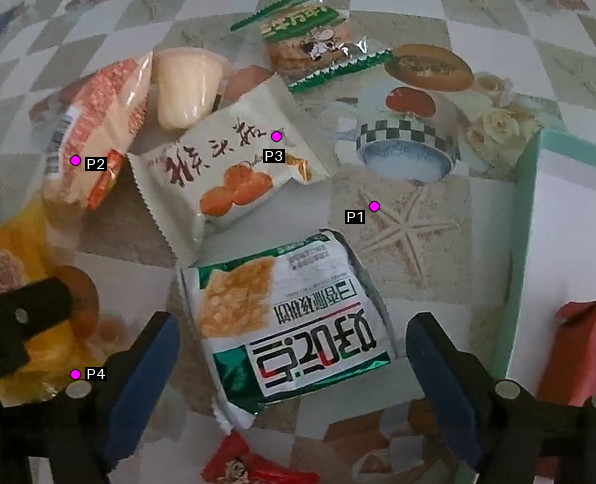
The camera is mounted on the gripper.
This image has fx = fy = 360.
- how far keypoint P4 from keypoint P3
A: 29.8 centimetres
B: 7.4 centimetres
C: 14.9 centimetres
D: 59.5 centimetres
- C: 14.9 centimetres
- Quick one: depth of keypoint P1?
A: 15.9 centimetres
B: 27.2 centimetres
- A: 15.9 centimetres
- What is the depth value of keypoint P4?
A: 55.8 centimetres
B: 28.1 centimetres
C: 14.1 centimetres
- C: 14.1 centimetres
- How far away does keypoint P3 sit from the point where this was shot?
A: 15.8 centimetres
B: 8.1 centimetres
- A: 15.8 centimetres
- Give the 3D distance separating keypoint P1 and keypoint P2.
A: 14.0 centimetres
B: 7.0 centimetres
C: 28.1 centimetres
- A: 14.0 centimetres
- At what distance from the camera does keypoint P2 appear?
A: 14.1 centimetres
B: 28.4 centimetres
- A: 14.1 centimetres
